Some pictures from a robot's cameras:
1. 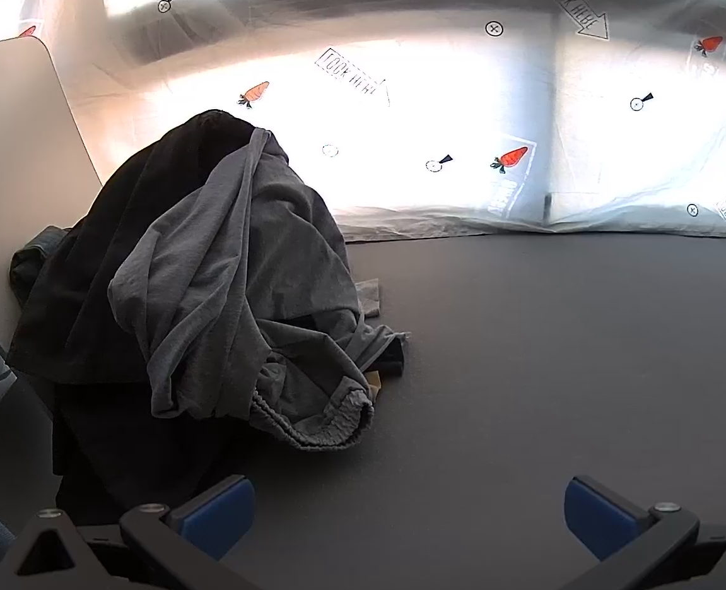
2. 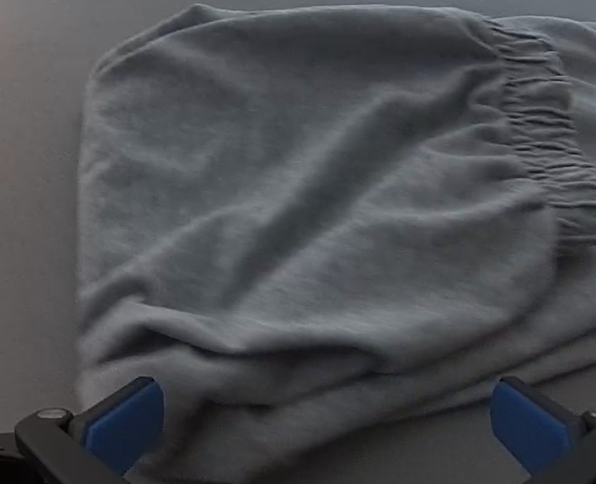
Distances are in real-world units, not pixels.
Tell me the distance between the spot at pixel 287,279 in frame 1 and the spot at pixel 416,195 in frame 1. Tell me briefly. Somewhere around 16.9 inches.
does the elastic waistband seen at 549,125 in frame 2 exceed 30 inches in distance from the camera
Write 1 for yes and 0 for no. 0
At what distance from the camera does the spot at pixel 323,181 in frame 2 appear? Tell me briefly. Approximately 10.2 inches.
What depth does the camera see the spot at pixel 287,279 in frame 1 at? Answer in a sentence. I'd estimate 21.6 inches.
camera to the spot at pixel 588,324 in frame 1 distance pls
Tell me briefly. 24.0 inches or so.
